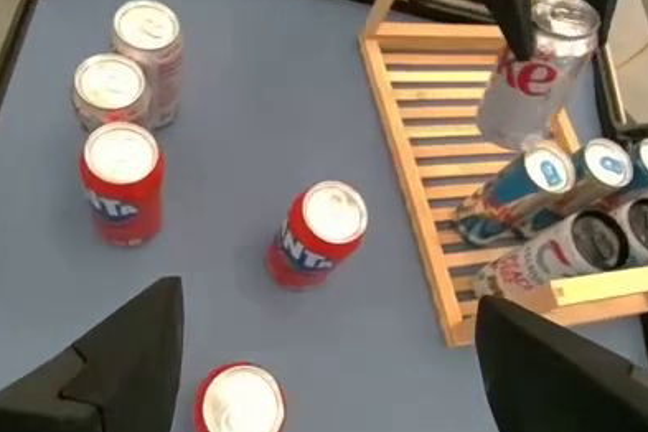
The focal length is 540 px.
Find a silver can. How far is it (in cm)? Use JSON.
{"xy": [530, 84], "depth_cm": 42.5}
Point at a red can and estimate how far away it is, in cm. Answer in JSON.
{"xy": [124, 165], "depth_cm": 40.4}
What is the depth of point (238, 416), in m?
0.35
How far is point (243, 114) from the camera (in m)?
0.59
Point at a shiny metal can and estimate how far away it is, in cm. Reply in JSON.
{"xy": [109, 94], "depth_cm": 42.4}
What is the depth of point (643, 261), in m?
0.44
